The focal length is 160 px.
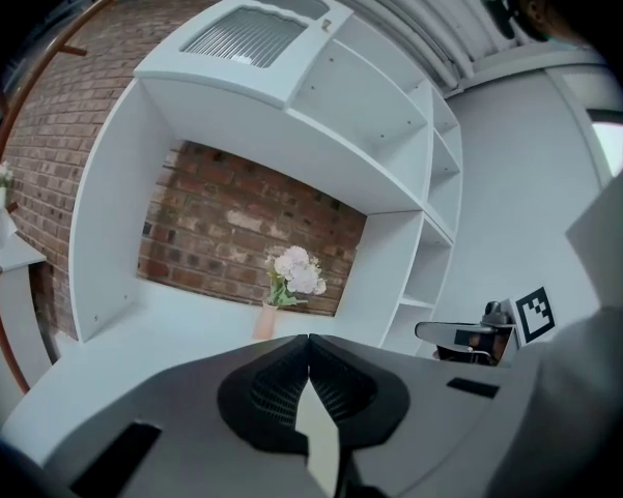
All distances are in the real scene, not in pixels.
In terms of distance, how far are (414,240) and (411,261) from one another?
58mm

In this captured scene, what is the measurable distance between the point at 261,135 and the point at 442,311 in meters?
0.789

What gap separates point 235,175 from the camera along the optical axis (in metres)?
0.462

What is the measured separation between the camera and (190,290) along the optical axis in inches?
17.25

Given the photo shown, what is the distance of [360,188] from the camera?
1.334 feet

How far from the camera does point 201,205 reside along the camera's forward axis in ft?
1.414

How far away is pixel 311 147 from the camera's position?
0.294 metres

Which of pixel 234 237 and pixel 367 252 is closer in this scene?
pixel 234 237

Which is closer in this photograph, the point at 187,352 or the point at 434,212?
the point at 187,352

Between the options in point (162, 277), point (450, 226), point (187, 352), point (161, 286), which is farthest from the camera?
point (450, 226)

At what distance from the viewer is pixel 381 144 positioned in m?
0.562

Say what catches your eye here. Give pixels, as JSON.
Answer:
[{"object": "board", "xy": [319, 436]}]

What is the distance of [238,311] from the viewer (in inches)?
17.13

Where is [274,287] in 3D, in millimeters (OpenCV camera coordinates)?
(-93, 95, 375)

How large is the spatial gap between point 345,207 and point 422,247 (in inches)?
14.93

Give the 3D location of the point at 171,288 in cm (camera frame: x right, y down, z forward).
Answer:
(-40.9, 11.2, 35.5)

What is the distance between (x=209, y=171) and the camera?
42.6cm

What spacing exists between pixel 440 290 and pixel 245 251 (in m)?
0.726
